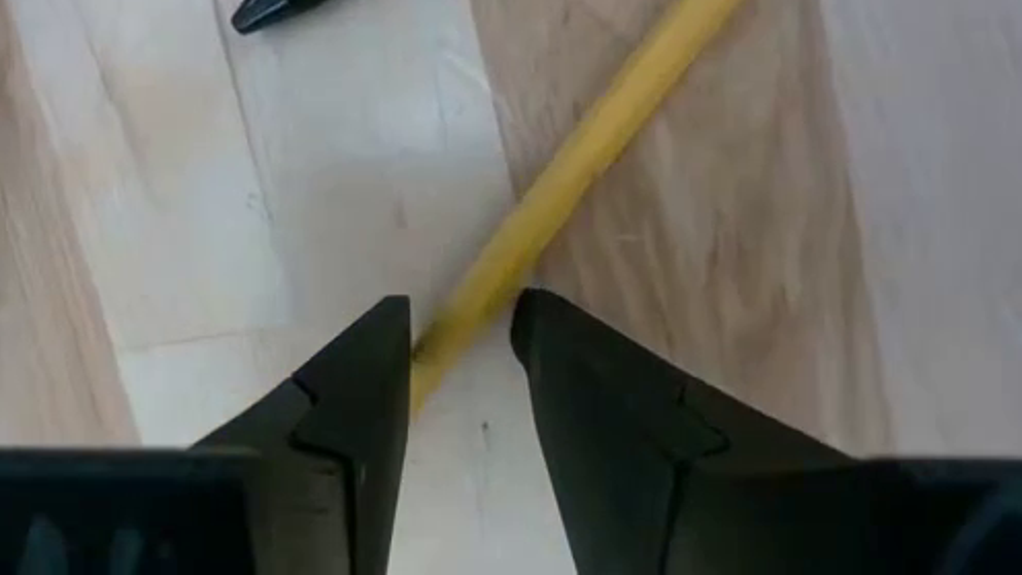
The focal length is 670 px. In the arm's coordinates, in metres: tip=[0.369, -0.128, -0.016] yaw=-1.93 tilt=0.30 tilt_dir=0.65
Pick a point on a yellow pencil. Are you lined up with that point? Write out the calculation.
Yellow pencil: at (658, 52)
Where the gripper would land: (474, 327)
Gap right in the picture ≈ 0.025 m
Gap up in the picture ≈ 0.042 m
Picture right, in the arm's axes = (cos(yaw), sin(yaw)) = (cos(-1.93), sin(-1.93)) = (-0.352, -0.936)
Picture up, in the arm's axes = (-sin(yaw), cos(yaw)) = (0.936, -0.352)
Move = gap right × picture right + gap up × picture up = 0.025 × (-0.352, -0.936) + 0.042 × (0.936, -0.352) = (0.031, -0.038) m
Target = tip + move = (0.369, -0.128) + (0.031, -0.038) = (0.400, -0.166) m
Length of the move = √(0.031² + (-0.038)²) = 0.049 m
Lined up (within 0.02 m)? 0.049 ≥ 0.02, so no
